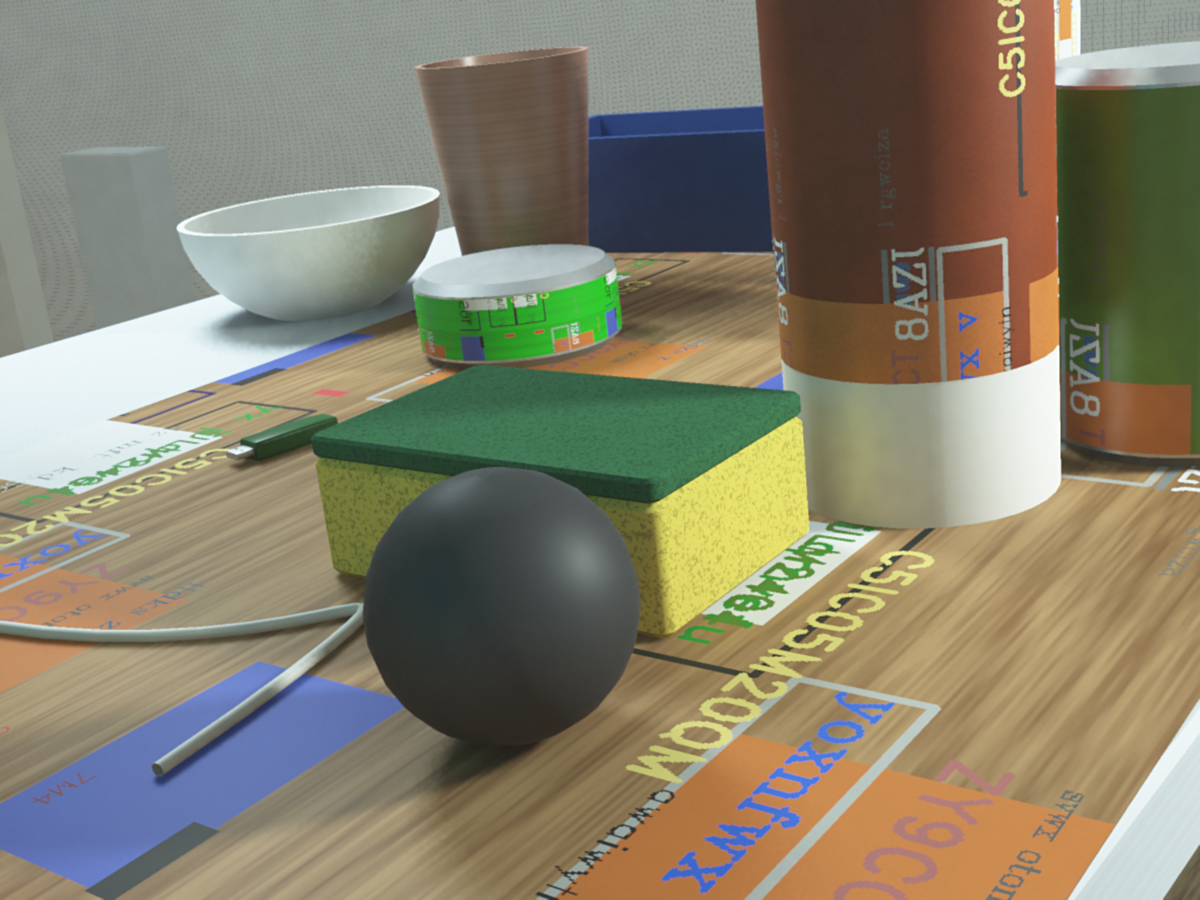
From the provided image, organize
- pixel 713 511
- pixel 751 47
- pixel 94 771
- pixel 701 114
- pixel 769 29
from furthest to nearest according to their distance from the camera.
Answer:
1. pixel 751 47
2. pixel 701 114
3. pixel 769 29
4. pixel 713 511
5. pixel 94 771

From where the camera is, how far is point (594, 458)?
0.36m

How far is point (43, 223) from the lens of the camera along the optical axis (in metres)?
3.94

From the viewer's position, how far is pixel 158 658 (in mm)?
375

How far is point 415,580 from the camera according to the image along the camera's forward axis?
0.29 meters

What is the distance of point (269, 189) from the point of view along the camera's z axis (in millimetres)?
3679

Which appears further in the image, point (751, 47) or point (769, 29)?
point (751, 47)

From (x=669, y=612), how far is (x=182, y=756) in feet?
0.37

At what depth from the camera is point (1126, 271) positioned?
0.41m

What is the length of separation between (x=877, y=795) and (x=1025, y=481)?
149mm

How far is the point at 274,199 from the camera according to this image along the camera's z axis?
2.631 feet

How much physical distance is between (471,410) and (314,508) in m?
0.09

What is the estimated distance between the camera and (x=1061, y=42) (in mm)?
537

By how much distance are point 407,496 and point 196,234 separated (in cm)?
36.8

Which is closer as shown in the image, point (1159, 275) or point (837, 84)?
point (837, 84)

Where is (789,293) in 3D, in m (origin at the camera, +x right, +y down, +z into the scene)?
(0.051, -0.042, 0.408)

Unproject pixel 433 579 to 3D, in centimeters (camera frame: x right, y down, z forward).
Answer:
(-3.1, 2.4, 28.7)

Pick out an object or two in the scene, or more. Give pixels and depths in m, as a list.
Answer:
- ball (501, 606): 0.284 m
- cup (512, 145): 0.686 m
